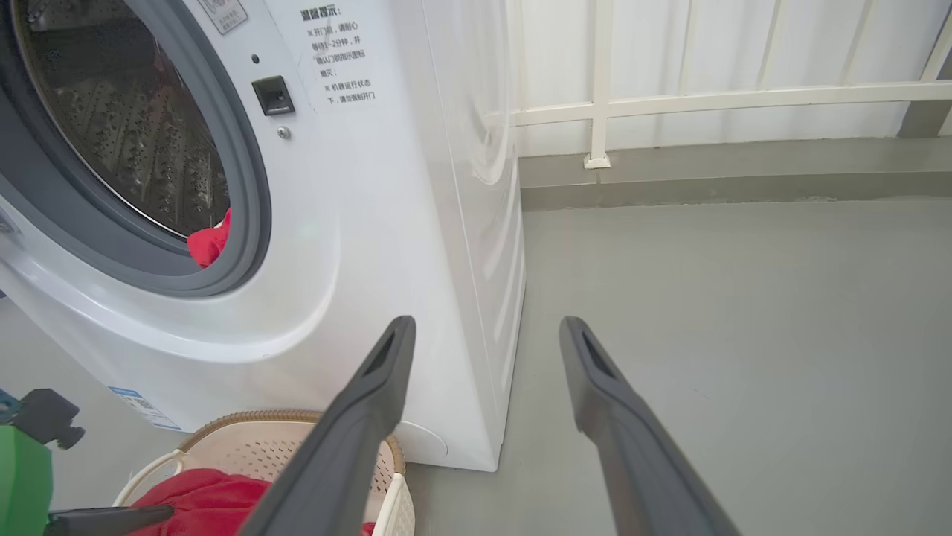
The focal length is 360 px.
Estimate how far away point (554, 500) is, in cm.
45.1
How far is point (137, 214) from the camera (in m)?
0.430
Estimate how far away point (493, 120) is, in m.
0.430
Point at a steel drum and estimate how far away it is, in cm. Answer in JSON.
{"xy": [120, 120], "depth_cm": 50.8}
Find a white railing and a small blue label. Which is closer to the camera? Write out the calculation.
White railing: at (669, 105), depth ~ 97.0 cm
Small blue label: at (142, 405), depth ~ 54.9 cm
Depths: 54.9 < 97.0
Answer: small blue label
